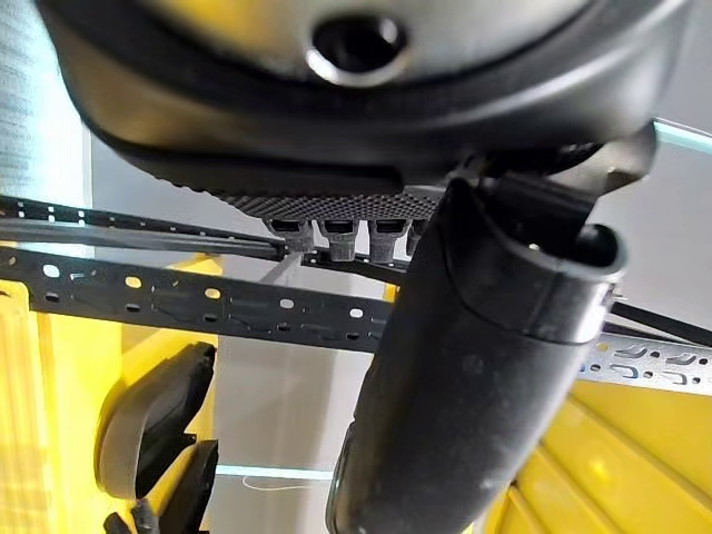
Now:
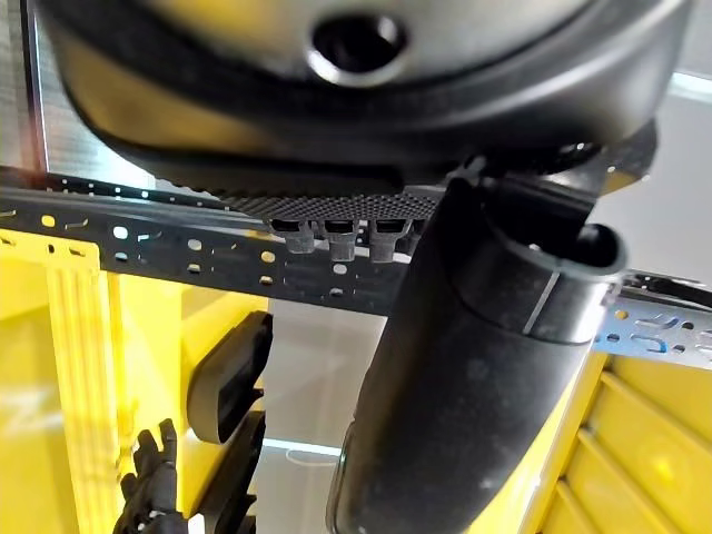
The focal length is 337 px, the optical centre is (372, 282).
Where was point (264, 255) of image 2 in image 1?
[208, 292]
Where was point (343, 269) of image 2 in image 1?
[289, 304]
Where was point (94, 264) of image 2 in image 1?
[22, 304]
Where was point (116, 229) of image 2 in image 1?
[46, 268]
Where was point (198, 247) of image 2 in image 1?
[137, 284]
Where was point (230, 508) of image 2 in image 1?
out of view
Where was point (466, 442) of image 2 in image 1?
on the gripper
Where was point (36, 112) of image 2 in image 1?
out of view
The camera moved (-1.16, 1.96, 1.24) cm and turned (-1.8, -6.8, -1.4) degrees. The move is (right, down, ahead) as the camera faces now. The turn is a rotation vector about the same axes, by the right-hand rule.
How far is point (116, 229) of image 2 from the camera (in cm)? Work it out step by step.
In image 1: (46, 268)
Lens distortion: small
With the camera's turn undone = (46, 268) rotated by (1.8, 6.8, 1.4) degrees = (116, 252)
Shift in y = 252 - 229 = 23 px
Pixels from centre = 252 - 282 = -30 px
Depth = (focal length * move down - pixels from centre * move ahead) / shift = (337 * 1.96 - (-30) * 1.24) / 23 = (660.52 - (-37.2)) / 23 = 697.72 / 23 = 30.3 cm
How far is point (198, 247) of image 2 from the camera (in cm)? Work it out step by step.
In image 1: (137, 284)
Lens distortion: small
With the camera's turn undone = (137, 284) rotated by (1.8, 6.8, 1.4) degrees = (192, 269)
Shift in y = 269 - 247 = 22 px
Pixels from centre = 269 - 282 = -13 px
Depth = (focal length * move down - pixels from centre * move ahead) / shift = (337 * 1.96 - (-13) * 1.24) / 22 = (660.52 - (-16.12)) / 22 = 676.64 / 22 = 30.8 cm
